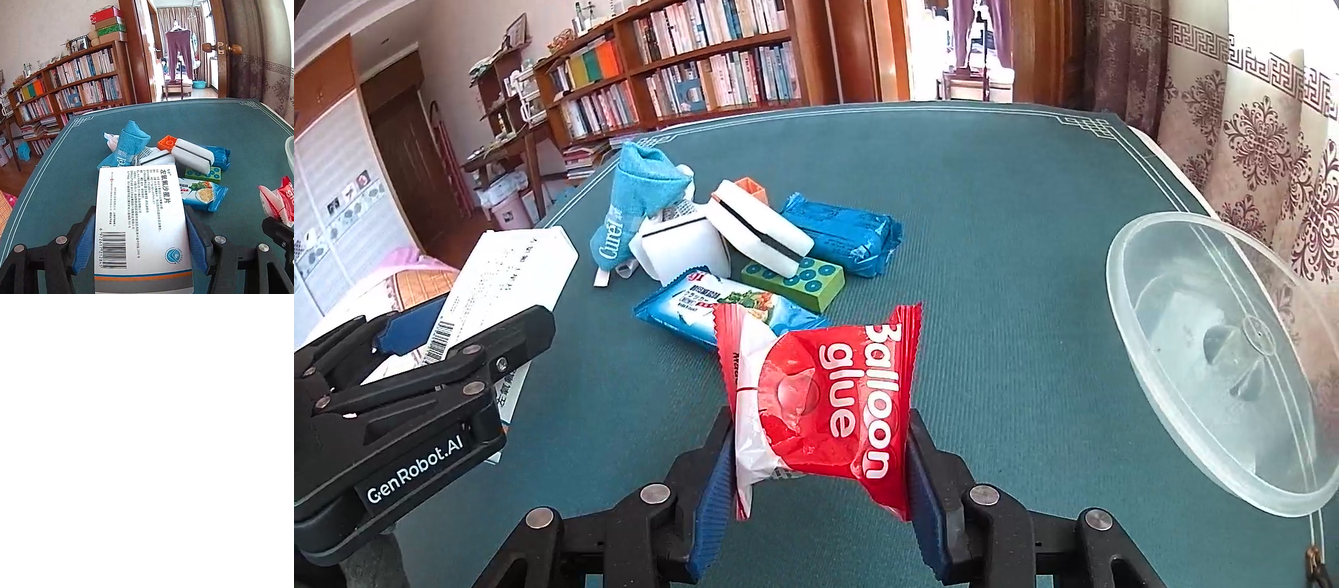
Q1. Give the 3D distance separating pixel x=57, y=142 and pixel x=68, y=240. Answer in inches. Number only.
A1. 17.7

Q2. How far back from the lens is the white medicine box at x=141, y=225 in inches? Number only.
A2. 3.7

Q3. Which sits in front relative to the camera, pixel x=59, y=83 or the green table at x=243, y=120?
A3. green table at x=243, y=120

